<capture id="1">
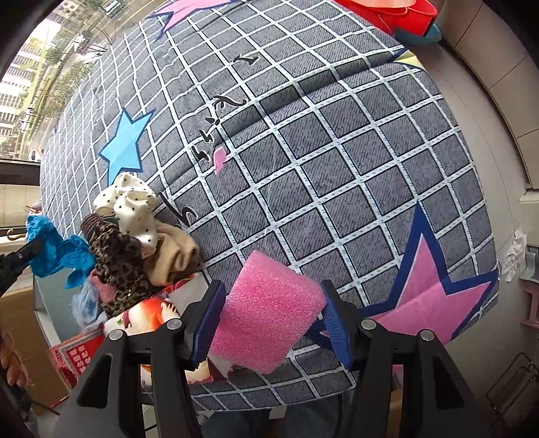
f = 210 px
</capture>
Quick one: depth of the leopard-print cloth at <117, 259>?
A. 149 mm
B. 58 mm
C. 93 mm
A
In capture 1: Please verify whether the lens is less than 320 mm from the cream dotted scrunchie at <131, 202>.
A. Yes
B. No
A
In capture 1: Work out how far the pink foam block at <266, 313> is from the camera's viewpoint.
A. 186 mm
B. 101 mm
B
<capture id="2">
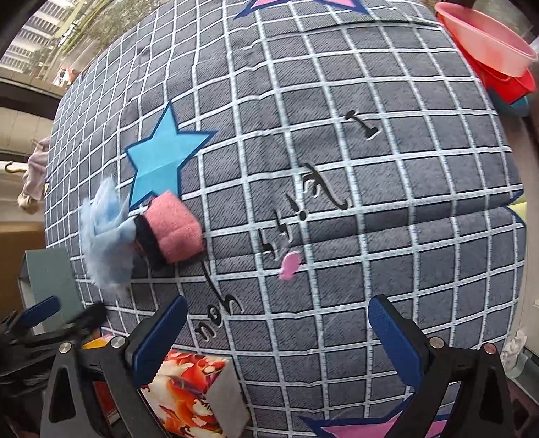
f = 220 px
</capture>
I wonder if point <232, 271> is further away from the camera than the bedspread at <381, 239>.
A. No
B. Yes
B
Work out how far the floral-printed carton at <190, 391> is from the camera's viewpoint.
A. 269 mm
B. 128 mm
B
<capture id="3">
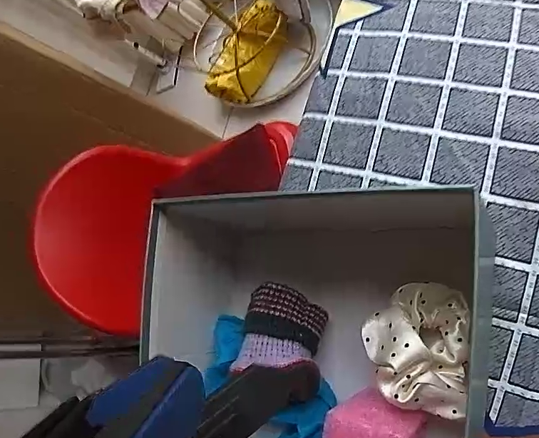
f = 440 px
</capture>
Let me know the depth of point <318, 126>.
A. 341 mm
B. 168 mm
A
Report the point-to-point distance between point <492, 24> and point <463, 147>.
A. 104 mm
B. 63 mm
A
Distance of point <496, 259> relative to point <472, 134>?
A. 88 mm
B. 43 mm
A
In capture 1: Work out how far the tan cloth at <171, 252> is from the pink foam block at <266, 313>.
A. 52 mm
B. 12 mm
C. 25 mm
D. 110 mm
D
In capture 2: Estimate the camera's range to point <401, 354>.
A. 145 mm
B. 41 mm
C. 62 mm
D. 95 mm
C
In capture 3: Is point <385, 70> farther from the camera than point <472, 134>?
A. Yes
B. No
A
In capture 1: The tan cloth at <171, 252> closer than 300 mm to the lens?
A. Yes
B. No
A
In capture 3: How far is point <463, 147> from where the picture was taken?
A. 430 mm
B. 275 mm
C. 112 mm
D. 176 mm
B
